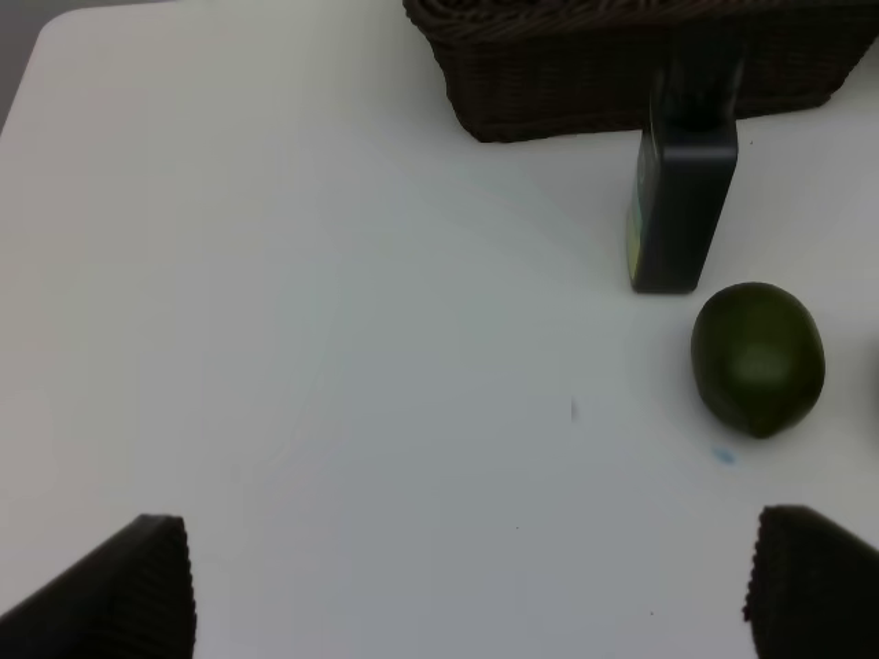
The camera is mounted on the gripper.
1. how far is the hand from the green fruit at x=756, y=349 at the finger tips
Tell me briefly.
Approximately 28 cm.
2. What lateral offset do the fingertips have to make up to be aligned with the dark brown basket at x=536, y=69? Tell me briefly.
Something like 5 cm to the right.
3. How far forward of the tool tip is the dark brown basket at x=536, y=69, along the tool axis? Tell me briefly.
About 38 cm along the axis.
